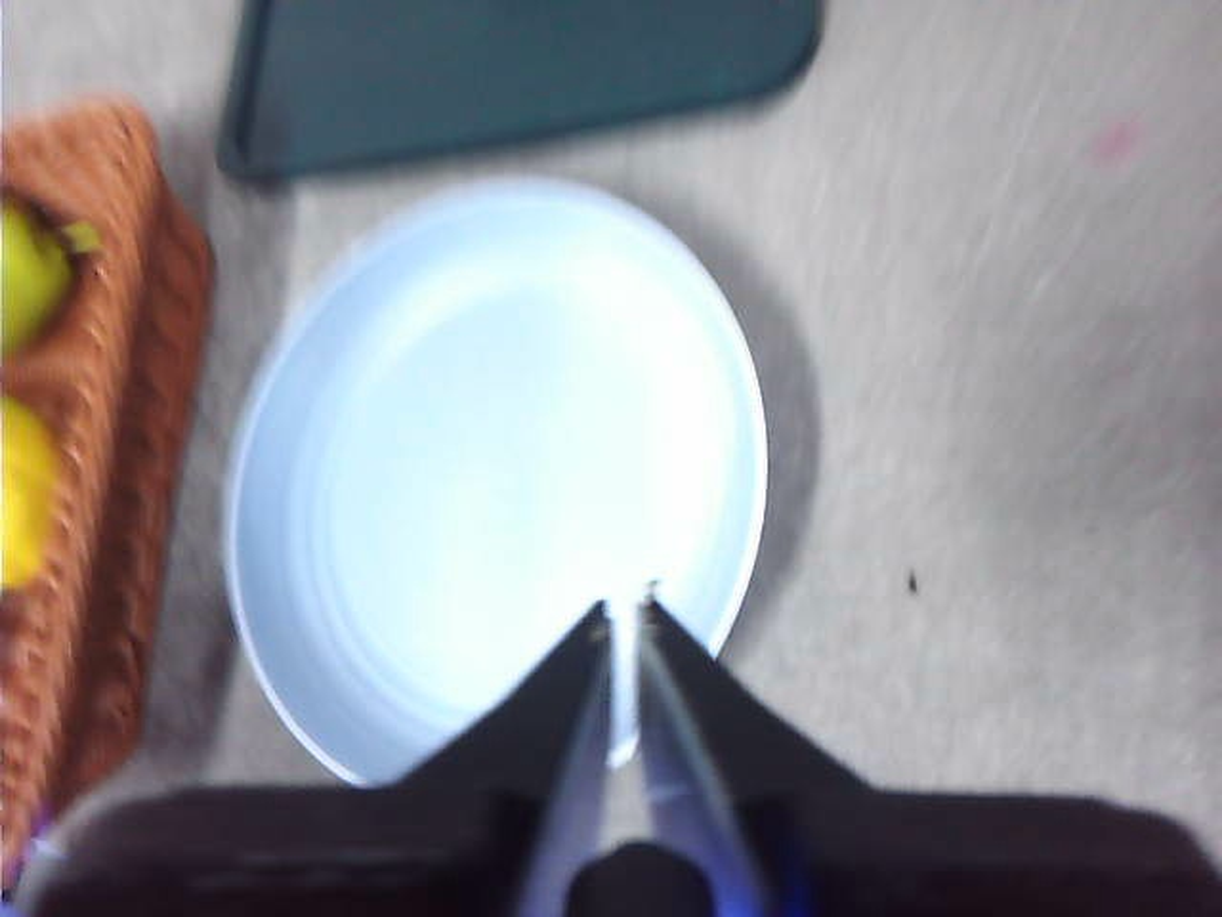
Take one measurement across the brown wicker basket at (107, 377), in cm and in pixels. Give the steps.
Physical span ≈ 24.9 cm
Edge pixels: (102, 777), (107, 103)
Span in the image = √((107 - 102)² + (777 - 103)²) = 674 px
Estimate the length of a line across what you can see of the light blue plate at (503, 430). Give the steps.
Physical span ≈ 18.3 cm
Edge pixels: (226, 562), (748, 356)
Span in the image = √((748 - 226)² + (562 - 356)²) = 561 px
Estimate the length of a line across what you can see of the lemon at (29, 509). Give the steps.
Physical span ≈ 7.3 cm
Edge pixels: (29, 409), (29, 579)
Span in the image = 579 - 409 = 170 px
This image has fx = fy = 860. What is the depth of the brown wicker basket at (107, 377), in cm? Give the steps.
Depth = focal length · physical span / span in the image = 860 · 24.9 / 674 = 31.8 cm
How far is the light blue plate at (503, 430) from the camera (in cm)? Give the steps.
Depth = focal length · physical span / span in the image = 860 · 18.3 / 561 = 28.1 cm
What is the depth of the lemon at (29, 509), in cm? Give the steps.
Depth = focal length · physical span / span in the image = 860 · 7.3 / 170 = 36.9 cm
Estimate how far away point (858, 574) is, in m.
0.240
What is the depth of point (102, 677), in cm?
30.1
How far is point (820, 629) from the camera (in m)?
0.242
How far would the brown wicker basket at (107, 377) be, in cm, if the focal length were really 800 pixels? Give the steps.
Depth = focal length · physical span / span in the image = 800 · 24.9 / 674 = 29.6 cm
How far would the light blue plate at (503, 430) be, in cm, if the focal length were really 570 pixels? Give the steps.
Depth = focal length · physical span / span in the image = 570 · 18.3 / 561 = 18.6 cm
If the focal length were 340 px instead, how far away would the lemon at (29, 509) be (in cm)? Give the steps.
Depth = focal length · physical span / span in the image = 340 · 7.3 / 170 = 14.6 cm
